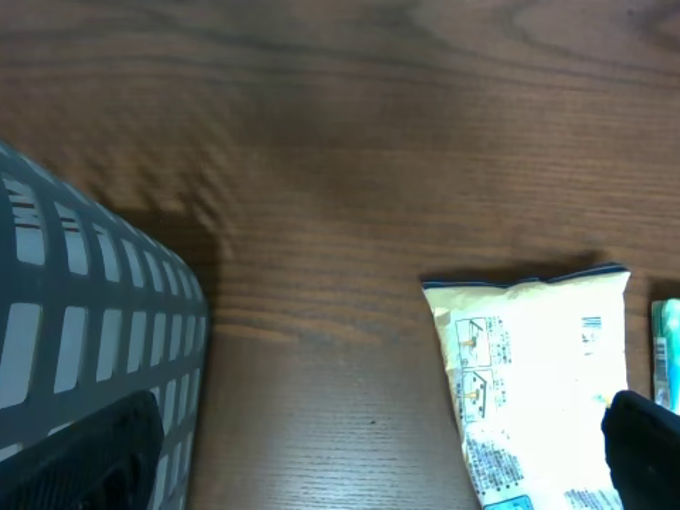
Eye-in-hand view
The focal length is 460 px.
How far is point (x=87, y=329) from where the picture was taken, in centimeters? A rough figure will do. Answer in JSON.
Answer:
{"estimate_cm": 16}
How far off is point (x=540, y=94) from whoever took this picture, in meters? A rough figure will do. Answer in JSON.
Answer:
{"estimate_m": 0.34}
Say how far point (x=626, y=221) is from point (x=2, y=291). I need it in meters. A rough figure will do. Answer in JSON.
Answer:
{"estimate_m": 0.36}
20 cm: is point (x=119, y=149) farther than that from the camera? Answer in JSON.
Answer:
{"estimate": true}
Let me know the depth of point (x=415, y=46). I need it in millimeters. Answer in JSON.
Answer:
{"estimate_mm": 351}
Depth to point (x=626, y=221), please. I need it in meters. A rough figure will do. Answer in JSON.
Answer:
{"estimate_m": 0.32}
